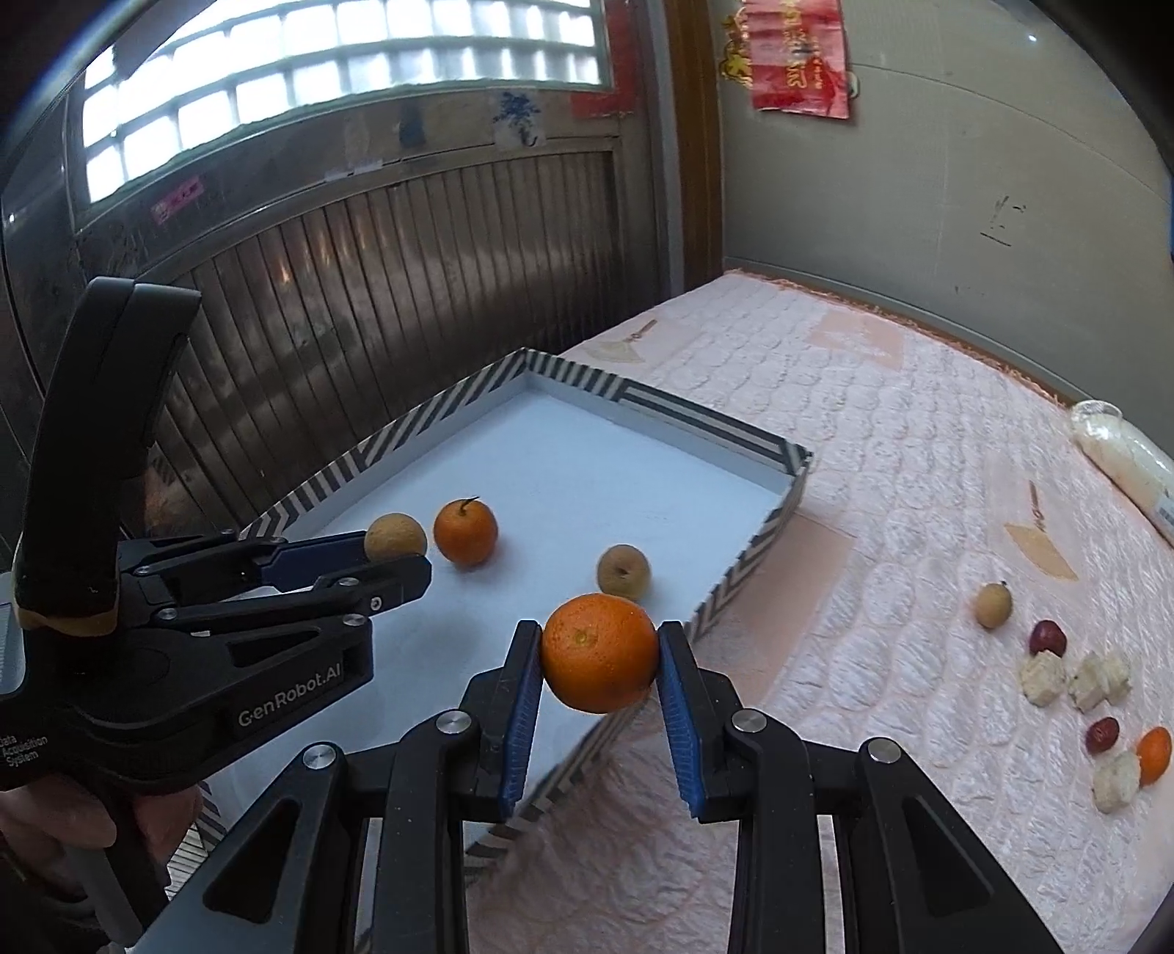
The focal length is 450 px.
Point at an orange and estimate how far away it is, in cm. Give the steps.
Location: (600, 652)
Edges: (599, 593), (599, 713)
Size in the image = 713 - 593 = 120 px
Real size ≈ 3.1 cm
Depth = focal length · real size / size in the image = 450 · 3.1 / 120 = 11.6 cm
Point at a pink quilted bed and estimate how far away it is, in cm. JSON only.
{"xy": [918, 470], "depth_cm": 24.9}
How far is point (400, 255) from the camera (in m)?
0.357
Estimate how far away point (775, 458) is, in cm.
22.7
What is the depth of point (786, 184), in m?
0.523
